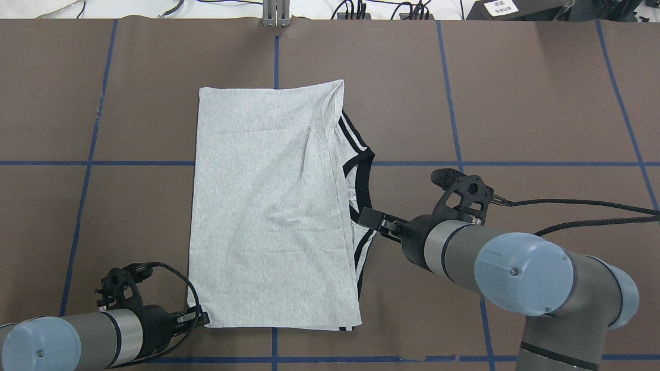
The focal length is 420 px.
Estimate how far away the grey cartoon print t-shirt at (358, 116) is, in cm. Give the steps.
Opposite edges: (342, 79), (375, 152)
Physical size ~ 18.1 cm
Size in pixels = sqrt((375 - 342)**2 + (152 - 79)**2) = 80 px
Distance from the camera = focal length * physical size / size in pixels = 420 * 18.1 / 80 = 95.0 cm
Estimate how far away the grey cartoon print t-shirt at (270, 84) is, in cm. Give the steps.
Opposite edges: (199, 88), (342, 79)
Physical size ~ 32.3 cm
Size in pixels = sqrt((342 - 199)**2 + (88 - 79)**2) = 143 px
Distance from the camera = focal length * physical size / size in pixels = 420 * 32.3 / 143 = 94.9 cm
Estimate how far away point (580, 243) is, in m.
0.845
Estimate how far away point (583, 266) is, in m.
0.429
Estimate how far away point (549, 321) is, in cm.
44.5
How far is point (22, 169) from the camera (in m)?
0.891
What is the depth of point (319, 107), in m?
0.899
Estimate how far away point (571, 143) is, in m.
0.928
